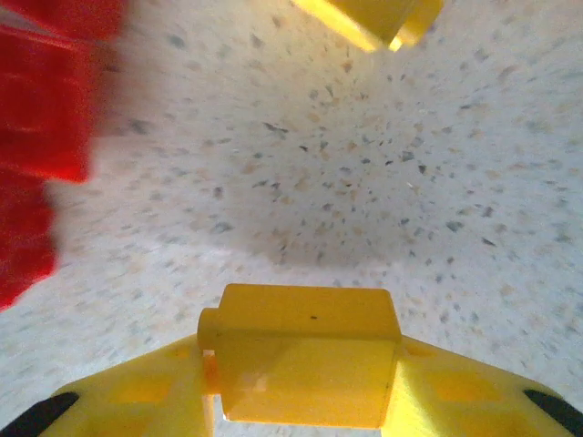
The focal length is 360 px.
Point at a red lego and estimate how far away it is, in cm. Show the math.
Pixel: (47, 72)
Edges: (39, 177), (49, 36)
Size in pixels = sqrt((49 - 39)^2 + (177 - 36)^2) = 141 px
True size: about 3.2 cm
Depth = focal length * true size / size in pixels = 360 * 3.2 / 141 = 8.2 cm
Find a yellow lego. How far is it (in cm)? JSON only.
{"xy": [302, 355], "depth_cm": 7.7}
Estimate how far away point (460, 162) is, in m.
0.099
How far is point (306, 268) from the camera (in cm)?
11.7
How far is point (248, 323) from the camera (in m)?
0.078
